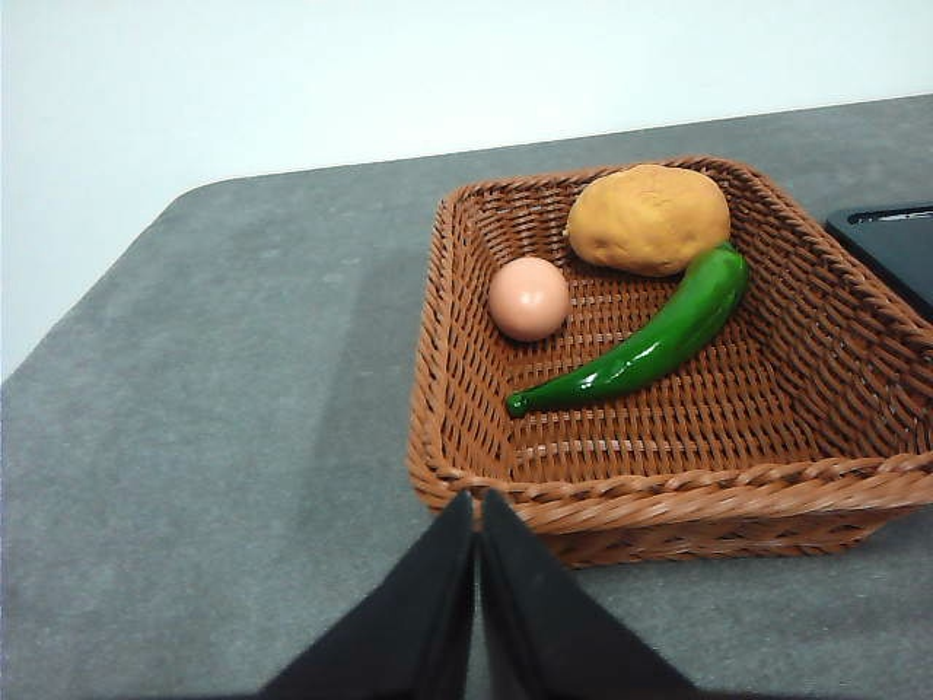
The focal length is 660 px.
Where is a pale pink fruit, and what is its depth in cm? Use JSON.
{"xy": [528, 299], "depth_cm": 33.7}
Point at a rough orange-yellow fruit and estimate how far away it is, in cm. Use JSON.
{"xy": [649, 219], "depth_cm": 36.8}
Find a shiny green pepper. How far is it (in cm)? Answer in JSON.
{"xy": [642, 349], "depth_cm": 31.0}
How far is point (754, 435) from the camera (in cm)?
28.8
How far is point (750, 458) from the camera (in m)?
0.277
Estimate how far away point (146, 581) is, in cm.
26.6
